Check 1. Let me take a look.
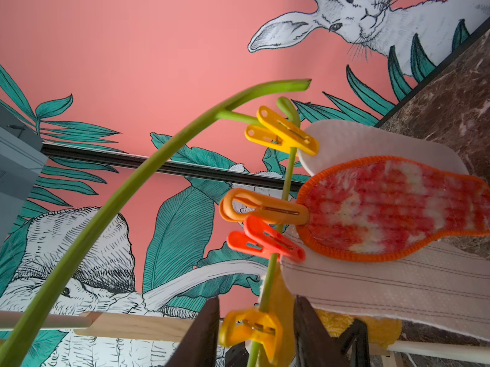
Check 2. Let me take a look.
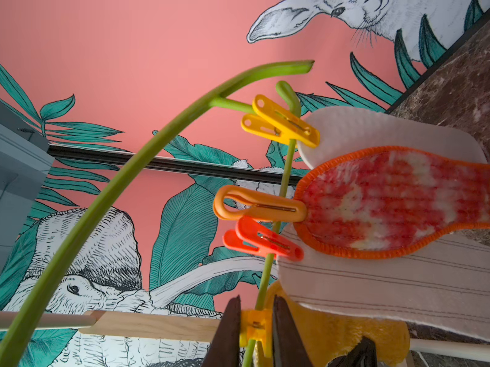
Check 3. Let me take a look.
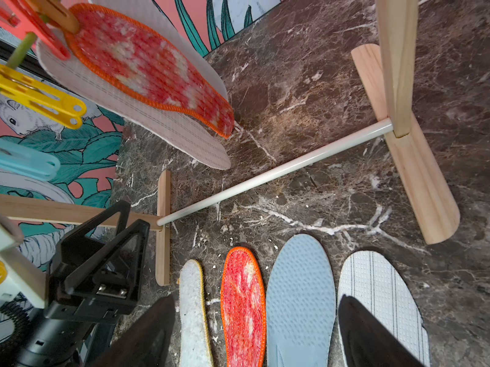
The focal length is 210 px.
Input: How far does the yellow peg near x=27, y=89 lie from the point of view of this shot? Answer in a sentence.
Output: Seen from the camera, the yellow peg near x=27, y=89 lies at a depth of 136 mm.
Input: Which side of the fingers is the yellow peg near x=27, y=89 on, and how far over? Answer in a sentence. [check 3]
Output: Lining my fingers up with the yellow peg near x=27, y=89 takes a sideways move of 152 mm to the left.
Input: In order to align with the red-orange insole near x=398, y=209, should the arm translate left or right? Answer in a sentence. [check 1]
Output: To bring the tool in line with the red-orange insole near x=398, y=209, nudge it right.
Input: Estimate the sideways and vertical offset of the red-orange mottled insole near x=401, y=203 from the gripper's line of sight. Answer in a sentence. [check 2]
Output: Before approaching the red-orange mottled insole near x=401, y=203, the arm must first move 108 mm to the right and 11 mm up.
